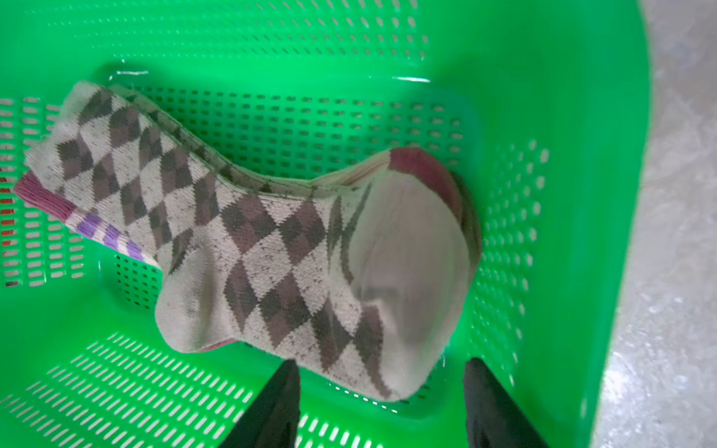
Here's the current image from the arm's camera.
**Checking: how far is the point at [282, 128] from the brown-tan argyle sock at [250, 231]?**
6.8 centimetres

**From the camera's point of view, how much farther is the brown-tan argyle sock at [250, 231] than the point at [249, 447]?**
10.7 centimetres

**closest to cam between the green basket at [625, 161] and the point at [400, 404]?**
the green basket at [625, 161]

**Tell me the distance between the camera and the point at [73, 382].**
24.8 centimetres

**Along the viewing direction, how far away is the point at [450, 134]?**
16.5 centimetres

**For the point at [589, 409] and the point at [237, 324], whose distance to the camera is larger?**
the point at [237, 324]

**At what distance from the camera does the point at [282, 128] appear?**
20.7 centimetres

